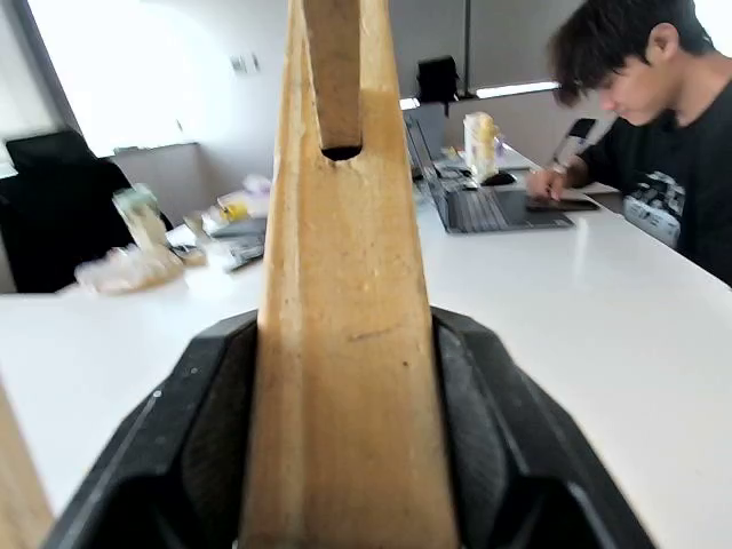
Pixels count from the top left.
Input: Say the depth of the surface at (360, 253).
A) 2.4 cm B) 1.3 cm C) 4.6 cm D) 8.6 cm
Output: D
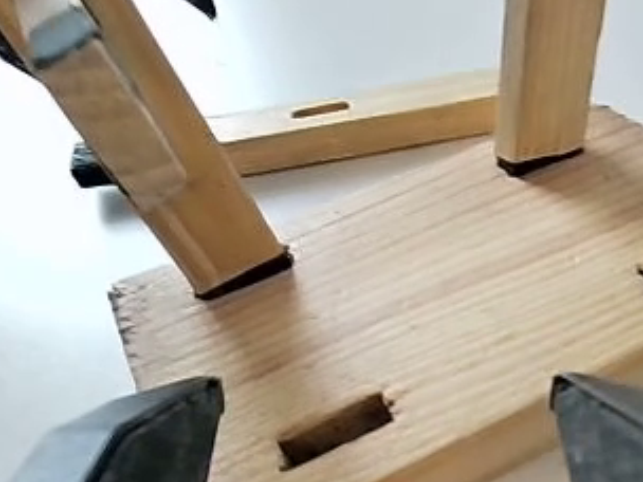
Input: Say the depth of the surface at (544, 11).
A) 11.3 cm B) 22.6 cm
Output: B
